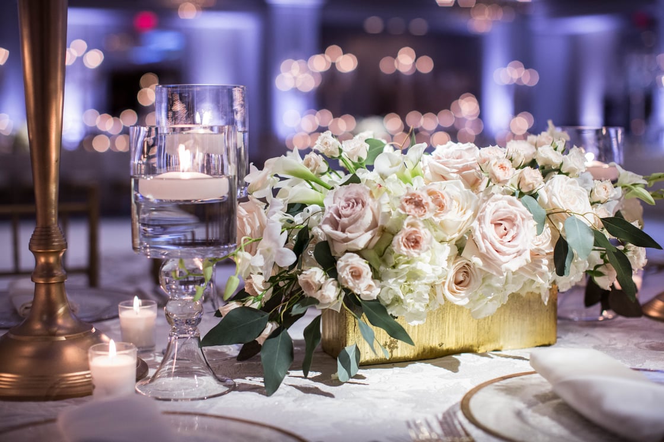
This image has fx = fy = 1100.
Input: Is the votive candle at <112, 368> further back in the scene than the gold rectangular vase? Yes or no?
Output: no
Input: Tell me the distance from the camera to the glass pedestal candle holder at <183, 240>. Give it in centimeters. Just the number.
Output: 101.7
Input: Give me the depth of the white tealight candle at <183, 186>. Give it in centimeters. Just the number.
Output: 101.3
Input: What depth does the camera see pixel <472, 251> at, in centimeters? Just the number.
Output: 109.8
